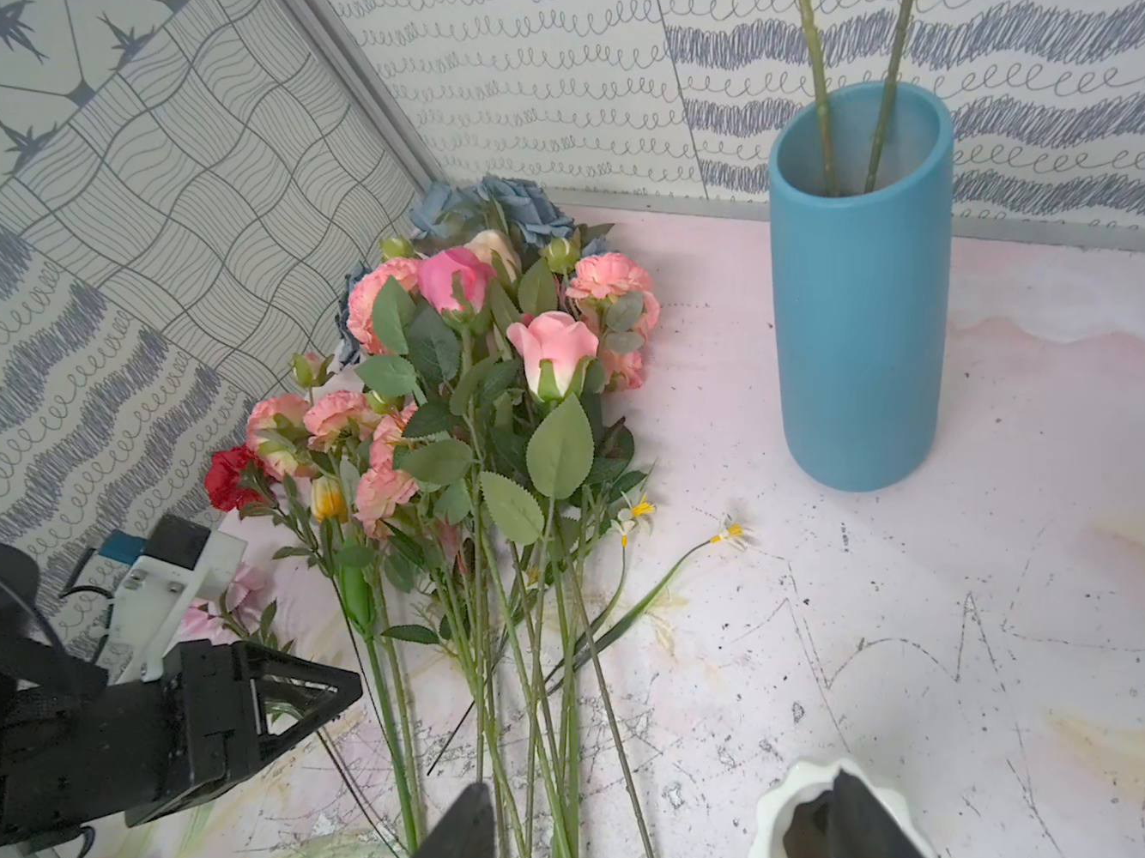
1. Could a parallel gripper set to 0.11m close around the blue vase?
Yep.
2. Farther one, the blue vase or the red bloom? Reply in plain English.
Probably the red bloom.
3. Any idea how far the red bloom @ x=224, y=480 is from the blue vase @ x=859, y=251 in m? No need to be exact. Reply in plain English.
Close to 0.58m.
